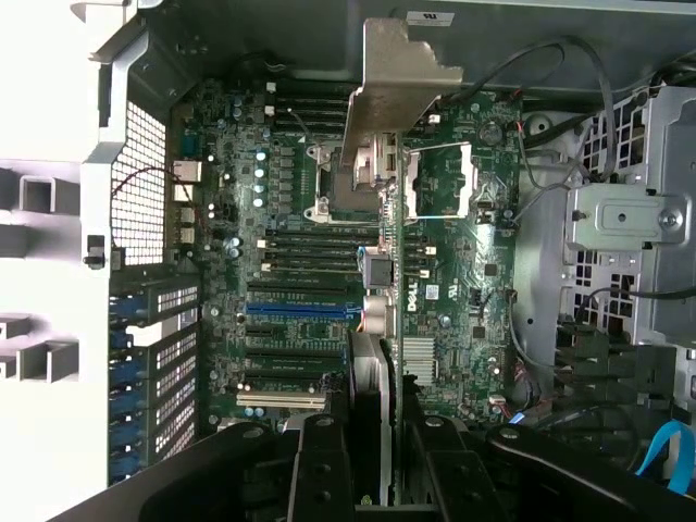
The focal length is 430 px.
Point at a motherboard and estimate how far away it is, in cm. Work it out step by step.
Location: (286, 238)
Endpoints: (183, 255), (513, 255)
Size in the image = 513 - 183 = 330 px
Physical size: about 29.9 cm
Depth = focal length * physical size / size in the image = 430 * 29.9 / 330 = 39.0 cm
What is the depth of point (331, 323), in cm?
39.3
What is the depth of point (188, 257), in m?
0.38
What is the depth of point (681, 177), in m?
0.32
